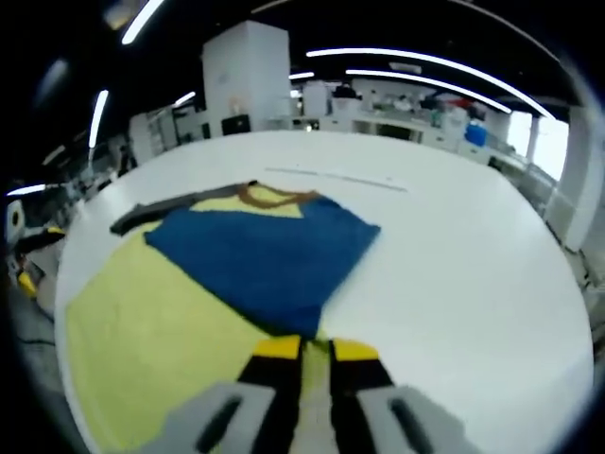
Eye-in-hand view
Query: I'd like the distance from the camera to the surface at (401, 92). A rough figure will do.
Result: ~437 centimeters
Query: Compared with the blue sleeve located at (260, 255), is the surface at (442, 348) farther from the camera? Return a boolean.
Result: false
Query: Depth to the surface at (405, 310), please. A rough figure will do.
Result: ~14 centimeters
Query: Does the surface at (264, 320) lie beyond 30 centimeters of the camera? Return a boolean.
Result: false
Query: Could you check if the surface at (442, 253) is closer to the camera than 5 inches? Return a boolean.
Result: false
